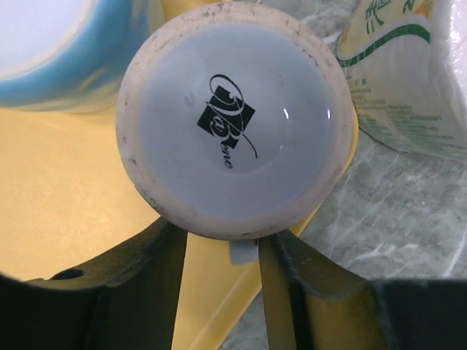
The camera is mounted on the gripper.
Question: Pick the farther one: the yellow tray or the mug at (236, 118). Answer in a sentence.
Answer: Of the yellow tray and the mug at (236, 118), the more remote from the camera is the yellow tray.

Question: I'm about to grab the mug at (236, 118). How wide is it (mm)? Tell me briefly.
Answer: The mug at (236, 118) measures 65 mm across.

